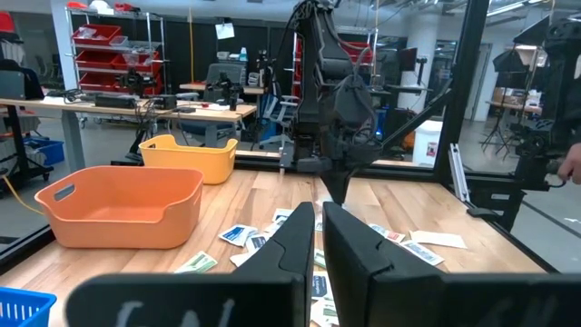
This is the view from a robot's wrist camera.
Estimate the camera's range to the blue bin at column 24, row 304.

0.254 m.

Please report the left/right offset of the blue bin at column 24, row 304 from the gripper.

0.244 m to the left.

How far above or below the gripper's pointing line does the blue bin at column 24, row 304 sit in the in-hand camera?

0.145 m down.

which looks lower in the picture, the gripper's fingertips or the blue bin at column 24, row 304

The blue bin at column 24, row 304.

